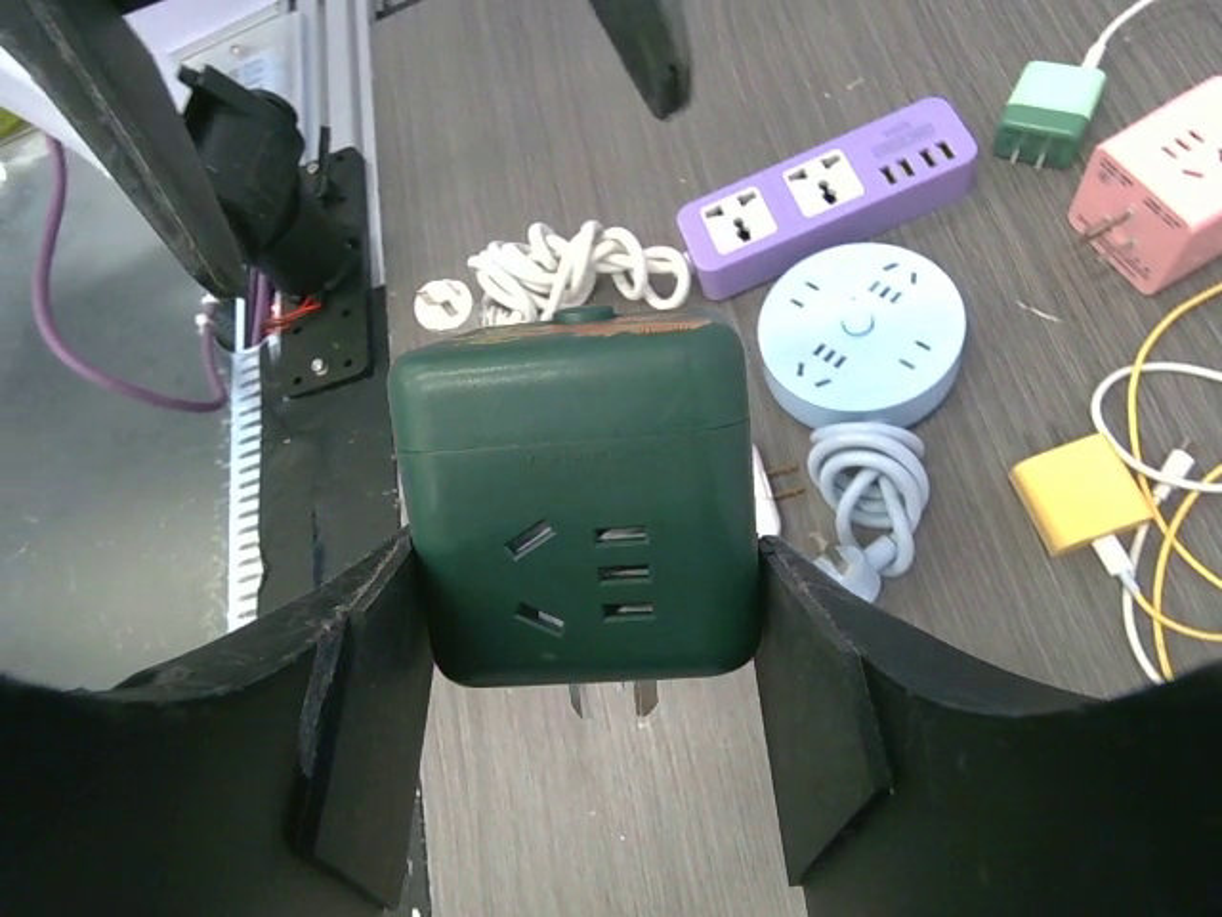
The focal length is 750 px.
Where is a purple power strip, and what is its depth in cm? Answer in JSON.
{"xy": [902, 167], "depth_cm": 39.5}
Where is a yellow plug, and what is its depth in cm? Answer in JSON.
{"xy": [1079, 495], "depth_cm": 32.2}
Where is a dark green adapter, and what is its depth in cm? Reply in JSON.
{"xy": [575, 447], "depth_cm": 11.3}
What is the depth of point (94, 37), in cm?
12.3
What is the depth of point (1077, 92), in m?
0.381
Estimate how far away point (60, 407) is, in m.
0.584
